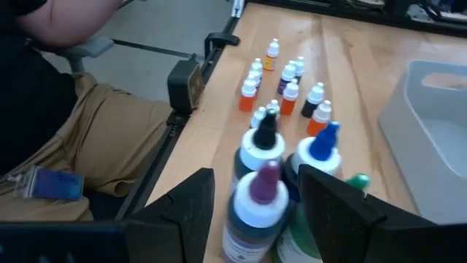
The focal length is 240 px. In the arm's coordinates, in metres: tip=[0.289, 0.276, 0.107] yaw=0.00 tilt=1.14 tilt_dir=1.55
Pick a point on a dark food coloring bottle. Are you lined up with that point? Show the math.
Dark food coloring bottle: at (315, 97)
Going straight down, the gripper lands at: (255, 183)
Offset right in the image ~ 0.093 m
Offset up in the image ~ 0.170 m
Image right, in the arm's axes = (cos(yaw), sin(yaw)) = (cos(0.00), sin(0.00)) = (1.000, 0.000)
Image up, in the arm's axes = (-sin(yaw), cos(yaw)) = (0.000, 1.000)
Move = offset right * image right + offset up * image up = 0.093 * (1.000, 0.000) + 0.170 * (0.000, 1.000) = (0.093, 0.170) m
Goal = tip + move = (0.289, 0.276) + (0.093, 0.170) = (0.382, 0.446) m
Distance to move = sqrt(0.093**2 + 0.170**2) = 0.194 m
Lined up (within 0.02 m)? 0.194 >= 0.02, so no
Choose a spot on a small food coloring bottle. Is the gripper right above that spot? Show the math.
Small food coloring bottle: at (273, 50)
Going straight down, the gripper lands at: (255, 183)
Offset right in the image ~ 0.053 m
Offset up in the image ~ 0.278 m
Image right, in the arm's axes = (cos(yaw), sin(yaw)) = (cos(0.00), sin(0.00)) = (1.000, 0.000)
Image up, in the arm's axes = (-sin(yaw), cos(yaw)) = (0.000, 1.000)
Move = offset right * image right + offset up * image up = 0.053 * (1.000, 0.000) + 0.278 * (0.000, 1.000) = (0.053, 0.278) m
Goal = tip + move = (0.289, 0.276) + (0.053, 0.278) = (0.342, 0.554) m
Distance to move = sqrt(0.053**2 + 0.278**2) = 0.283 m
Lined up (within 0.02 m)? 0.283 >= 0.02, so no
